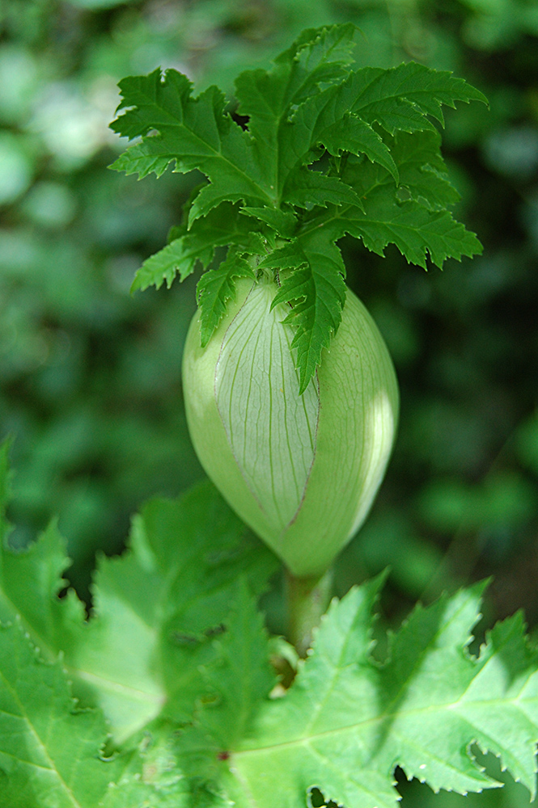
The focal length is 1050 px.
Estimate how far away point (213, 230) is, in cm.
37.7
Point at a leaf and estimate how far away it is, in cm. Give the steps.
Pixel: (308, 170)
Edge pixels: (117, 131), (454, 189)
Size in pixels = sqrt((454 - 117)^2 + (189 - 131)^2) = 342 px
Physical size: about 11.9 cm
Depth = focal length * physical size / size in pixels = 1050 * 11.9 / 342 = 36.5 cm
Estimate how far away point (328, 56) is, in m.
0.366
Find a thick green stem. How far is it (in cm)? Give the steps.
Pixel: (306, 607)
Edge pixels: (299, 655), (314, 576)
Size in pixels = sqrt((314 - 299)^2 + (655 - 576)^2) = 80 px
Physical size: about 3.5 cm
Depth = focal length * physical size / size in pixels = 1050 * 3.5 / 80 = 45.9 cm
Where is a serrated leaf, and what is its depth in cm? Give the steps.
Pixel: (163, 607)
Edge pixels: (112, 730), (219, 498)
Size in pixels = sqrt((219 - 112)^2 + (730 - 498)^2) = 255 px
Physical size: about 11.6 cm
Depth = focal length * physical size / size in pixels = 1050 * 11.6 / 255 = 47.8 cm
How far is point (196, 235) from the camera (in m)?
0.376
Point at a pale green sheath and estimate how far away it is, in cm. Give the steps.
Pixel: (287, 429)
Edge pixels: (248, 281), (331, 562)
Size in pixels = sqrt((331 - 248)^2 + (562 - 281)^2) = 293 px
Physical size: about 10.7 cm
Depth = focal length * physical size / size in pixels = 1050 * 10.7 / 293 = 38.3 cm
